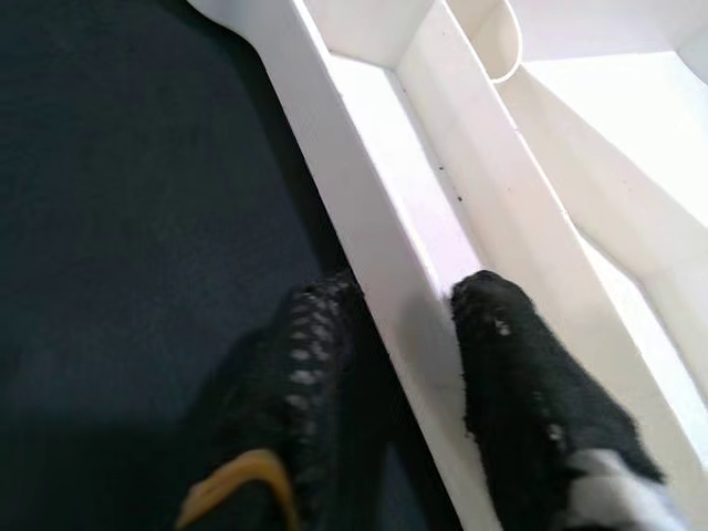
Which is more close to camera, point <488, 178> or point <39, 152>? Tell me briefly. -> Point <39, 152>, by the look of it.
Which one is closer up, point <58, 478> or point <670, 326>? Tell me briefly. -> Point <58, 478>, I think.
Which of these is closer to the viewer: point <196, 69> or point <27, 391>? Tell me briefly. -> Point <27, 391>.
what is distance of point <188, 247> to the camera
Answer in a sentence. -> It's about 12.2 cm away.
